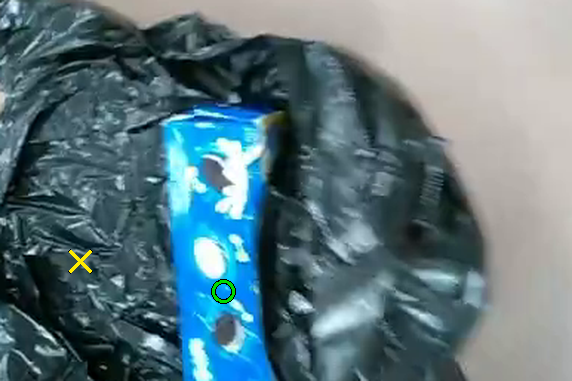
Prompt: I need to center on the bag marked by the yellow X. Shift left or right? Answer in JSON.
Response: {"answer": "left"}

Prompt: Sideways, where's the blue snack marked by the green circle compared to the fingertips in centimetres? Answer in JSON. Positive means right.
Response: {"right_cm": -3.0}

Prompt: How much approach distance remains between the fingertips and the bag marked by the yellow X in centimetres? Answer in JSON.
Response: {"answer_cm": 23.5}

